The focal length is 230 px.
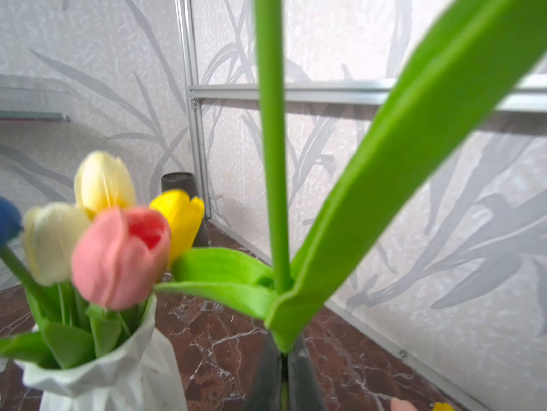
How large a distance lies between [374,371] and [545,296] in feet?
0.795

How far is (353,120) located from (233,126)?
14.34 inches

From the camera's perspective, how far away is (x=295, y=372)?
0.067 m

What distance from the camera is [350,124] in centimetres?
39.7

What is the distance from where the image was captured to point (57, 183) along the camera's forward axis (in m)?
0.594

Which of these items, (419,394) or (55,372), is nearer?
(55,372)

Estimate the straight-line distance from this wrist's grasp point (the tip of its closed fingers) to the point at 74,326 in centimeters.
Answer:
12.1

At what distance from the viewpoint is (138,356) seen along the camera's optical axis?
0.150 m

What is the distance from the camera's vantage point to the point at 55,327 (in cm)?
12.5

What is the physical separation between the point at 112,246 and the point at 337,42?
1.411 feet

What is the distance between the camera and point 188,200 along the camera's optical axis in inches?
5.59

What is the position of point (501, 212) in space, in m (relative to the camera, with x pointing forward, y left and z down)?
(0.278, -0.286, 0.008)

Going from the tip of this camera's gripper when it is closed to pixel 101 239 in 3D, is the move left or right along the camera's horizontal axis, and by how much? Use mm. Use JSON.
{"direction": "left", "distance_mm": 67}

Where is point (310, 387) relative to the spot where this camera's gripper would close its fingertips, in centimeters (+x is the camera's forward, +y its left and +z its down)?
(-3.2, -0.8, -0.5)

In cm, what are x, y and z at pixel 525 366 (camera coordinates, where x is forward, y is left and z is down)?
(29.1, -33.5, 19.9)

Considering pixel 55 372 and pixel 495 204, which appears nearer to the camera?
pixel 55 372

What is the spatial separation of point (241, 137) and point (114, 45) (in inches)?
14.60

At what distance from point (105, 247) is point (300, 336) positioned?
3.11 inches

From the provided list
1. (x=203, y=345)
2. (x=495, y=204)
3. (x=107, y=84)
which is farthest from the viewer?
(x=107, y=84)

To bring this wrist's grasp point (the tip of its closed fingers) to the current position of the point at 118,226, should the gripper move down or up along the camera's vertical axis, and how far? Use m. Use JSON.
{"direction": "up", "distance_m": 0.044}

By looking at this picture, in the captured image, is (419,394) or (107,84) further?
(107,84)

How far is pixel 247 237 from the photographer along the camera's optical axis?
2.402 feet

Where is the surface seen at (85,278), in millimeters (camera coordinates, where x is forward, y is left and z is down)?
(89, 70, 26)

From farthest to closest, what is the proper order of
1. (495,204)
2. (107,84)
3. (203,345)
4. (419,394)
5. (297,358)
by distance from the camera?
(107,84)
(203,345)
(419,394)
(495,204)
(297,358)

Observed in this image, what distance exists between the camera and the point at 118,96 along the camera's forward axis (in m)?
0.628

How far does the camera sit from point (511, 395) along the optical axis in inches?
12.11

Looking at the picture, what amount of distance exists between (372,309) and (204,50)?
2.438 feet
